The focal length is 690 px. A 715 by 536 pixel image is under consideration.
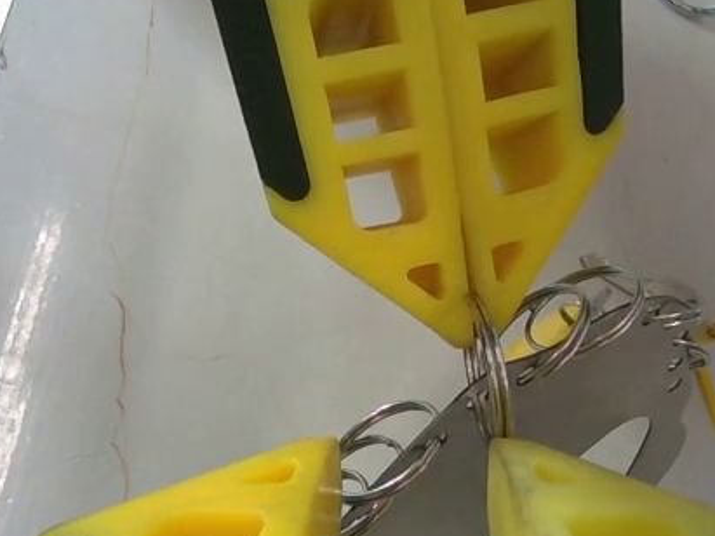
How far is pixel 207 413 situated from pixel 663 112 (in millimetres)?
235

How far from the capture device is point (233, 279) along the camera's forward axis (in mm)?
249

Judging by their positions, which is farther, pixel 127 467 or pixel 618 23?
pixel 127 467

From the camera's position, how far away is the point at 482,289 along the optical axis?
3.89 inches

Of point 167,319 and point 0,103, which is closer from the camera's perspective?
point 167,319

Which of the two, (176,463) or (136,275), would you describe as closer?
(176,463)

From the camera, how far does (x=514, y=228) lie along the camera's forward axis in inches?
3.80

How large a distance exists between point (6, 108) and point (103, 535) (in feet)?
0.779

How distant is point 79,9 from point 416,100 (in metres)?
0.245

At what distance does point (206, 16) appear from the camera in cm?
29.0

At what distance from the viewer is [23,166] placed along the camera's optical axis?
25.5 centimetres

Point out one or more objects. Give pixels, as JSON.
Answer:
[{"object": "flat silvery strip", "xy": [585, 441]}]

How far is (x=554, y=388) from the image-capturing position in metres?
0.119

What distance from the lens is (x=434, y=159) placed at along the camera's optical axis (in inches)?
3.58

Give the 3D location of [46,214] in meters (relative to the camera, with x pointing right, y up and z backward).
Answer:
(-0.110, 0.019, -0.250)

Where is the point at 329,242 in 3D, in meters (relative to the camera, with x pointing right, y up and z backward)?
(-0.004, 0.003, -0.093)

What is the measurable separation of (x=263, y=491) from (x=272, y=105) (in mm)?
46

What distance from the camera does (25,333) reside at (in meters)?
0.234
